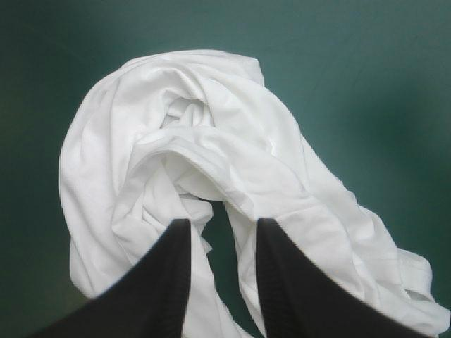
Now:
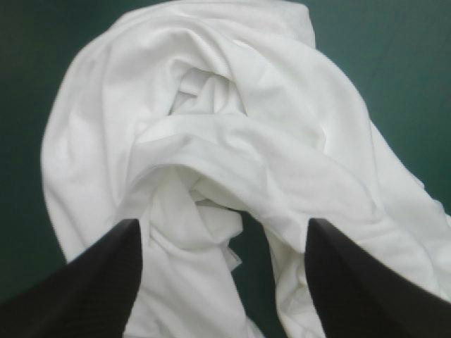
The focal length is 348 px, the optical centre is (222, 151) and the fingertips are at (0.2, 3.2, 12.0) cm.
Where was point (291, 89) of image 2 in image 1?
[246, 111]
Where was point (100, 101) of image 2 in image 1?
[109, 119]
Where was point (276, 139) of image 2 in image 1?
[236, 142]
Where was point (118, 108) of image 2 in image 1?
[122, 123]
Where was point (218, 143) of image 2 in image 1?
[195, 143]
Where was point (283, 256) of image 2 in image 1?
[243, 237]
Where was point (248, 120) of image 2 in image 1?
[217, 130]
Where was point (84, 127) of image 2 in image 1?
[94, 139]
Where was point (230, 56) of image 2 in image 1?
[205, 87]
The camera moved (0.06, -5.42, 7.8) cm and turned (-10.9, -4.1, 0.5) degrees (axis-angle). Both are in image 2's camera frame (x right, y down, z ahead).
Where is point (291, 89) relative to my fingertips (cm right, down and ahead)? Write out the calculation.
Match in image 1: (246, 111)
Lens distortion: small
With the camera's turn undone = (246, 111) rotated by (10.9, 4.1, -0.5) degrees = (272, 41)
Parallax in y = 41 − 89 = -48 px
Pixels from centre = 41 − 151 = -110 px
Depth = (focal length × move down − pixels from centre × move ahead) / parallax = (348 × (-5.42) − (-110) × 7.8) / (-48) = (-1886.16 − (-858)) / (-48) = -1028.16 / (-48) = 21.4 cm
Right of the camera = (x − centre x) × depth / focal length = (291 − 222) × 21.4 / 348 = 4.2 cm
Down from the camera = (y − centre y) × depth / focal length = (89 − 151) × 21.4 / 348 = -3.8 cm
From the fingertips = (right, down, depth) − fingertips = (4.2, -3.8, 21.4) − (0.2, 3.2, 12.0) = (4.0, -7.0, 9.4) cm
If I closed now, would that point be between the fingertips? no
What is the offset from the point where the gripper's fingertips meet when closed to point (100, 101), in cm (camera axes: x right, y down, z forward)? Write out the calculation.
Match in image 1: (109, 119)
Lens distortion: small
With the camera's turn undone = (109, 119) rotated by (10.9, 4.1, -0.5) degrees = (132, 52)
Parallax in y = 52 − 101 = -49 px
Pixels from centre = 52 − 151 = -99 px
Depth = (focal length × move down − pixels from centre × move ahead) / parallax = (348 × (-5.42) − (-99) × 7.8) / (-49) = (-1886.16 − (-772.2)) / (-49) = -1113.96 / (-49) = 22.7 cm
Right of the camera = (x − centre x) × depth / focal length = (100 − 222) × 22.7 / 348 = -8.0 cm
Down from the camera = (y − centre y) × depth / focal length = (101 − 151) × 22.7 / 348 = -3.3 cm
From the fingertips = (right, down, depth) − fingertips = (-8.0, -3.3, 22.7) − (0.2, 3.2, 12.0) = (-8.2, -6.5, 10.7) cm
If I closed now, would that point be between the fingertips? no
